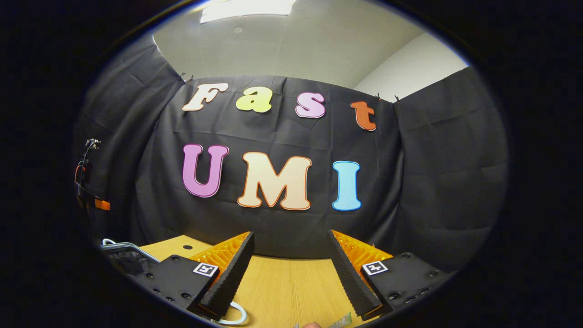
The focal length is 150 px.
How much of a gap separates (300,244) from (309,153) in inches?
21.80

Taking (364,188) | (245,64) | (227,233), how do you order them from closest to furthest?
(227,233) < (364,188) < (245,64)

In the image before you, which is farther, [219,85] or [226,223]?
[219,85]

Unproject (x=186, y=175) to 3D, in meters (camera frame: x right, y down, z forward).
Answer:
(-0.575, 0.046, 0.650)

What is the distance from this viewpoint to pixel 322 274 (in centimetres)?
49.6

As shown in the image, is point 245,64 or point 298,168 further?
point 245,64

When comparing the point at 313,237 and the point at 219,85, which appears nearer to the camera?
the point at 313,237

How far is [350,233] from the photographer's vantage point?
0.697 meters

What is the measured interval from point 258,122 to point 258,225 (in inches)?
25.10

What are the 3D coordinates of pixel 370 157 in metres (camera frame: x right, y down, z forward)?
(0.500, -0.072, 0.829)

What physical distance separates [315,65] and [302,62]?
20.8cm

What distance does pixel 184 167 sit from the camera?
65.5 centimetres

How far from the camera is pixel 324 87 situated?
3.067 ft

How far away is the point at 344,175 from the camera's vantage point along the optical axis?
0.775 meters

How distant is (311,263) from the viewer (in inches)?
23.88

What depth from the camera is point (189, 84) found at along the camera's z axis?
819 millimetres

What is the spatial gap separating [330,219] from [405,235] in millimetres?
609

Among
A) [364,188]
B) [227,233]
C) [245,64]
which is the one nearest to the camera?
[227,233]

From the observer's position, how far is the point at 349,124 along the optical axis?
86.8 centimetres

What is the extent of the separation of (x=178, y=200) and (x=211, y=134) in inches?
18.61

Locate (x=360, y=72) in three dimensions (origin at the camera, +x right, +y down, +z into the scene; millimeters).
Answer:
(1125, -1775, 1695)

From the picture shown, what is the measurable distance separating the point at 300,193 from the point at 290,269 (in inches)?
17.51

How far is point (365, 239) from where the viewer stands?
72.7 cm
